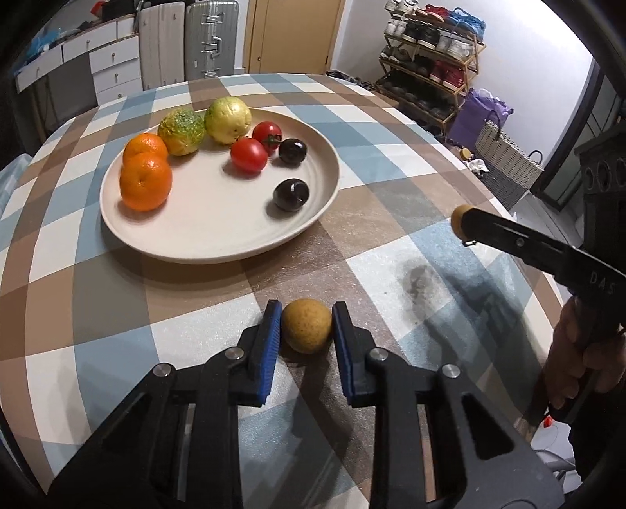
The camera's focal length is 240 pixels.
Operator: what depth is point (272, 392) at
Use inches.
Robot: It's 4.7 inches away.
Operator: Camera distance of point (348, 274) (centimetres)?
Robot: Depth: 17.6 centimetres.
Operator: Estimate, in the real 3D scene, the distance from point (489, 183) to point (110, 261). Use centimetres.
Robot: Around 135.7 centimetres.
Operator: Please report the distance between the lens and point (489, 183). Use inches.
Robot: Estimated at 36.2 inches.
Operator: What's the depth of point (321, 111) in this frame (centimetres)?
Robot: 35.8 centimetres or so.
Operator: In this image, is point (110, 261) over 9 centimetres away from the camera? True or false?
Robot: True
